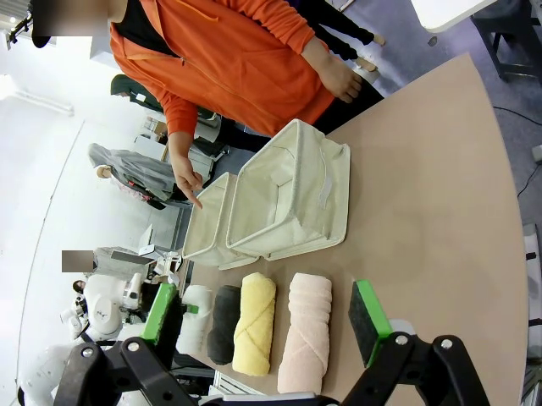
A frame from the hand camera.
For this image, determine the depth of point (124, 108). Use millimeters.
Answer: 4118 mm.
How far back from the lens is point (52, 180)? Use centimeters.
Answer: 396.6 cm.
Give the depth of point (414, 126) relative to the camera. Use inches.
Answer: 18.7 in.
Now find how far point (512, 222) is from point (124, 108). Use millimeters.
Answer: 4821 mm.
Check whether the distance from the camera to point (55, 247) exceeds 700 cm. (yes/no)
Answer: No.
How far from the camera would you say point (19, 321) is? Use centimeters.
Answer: 343.6 cm.
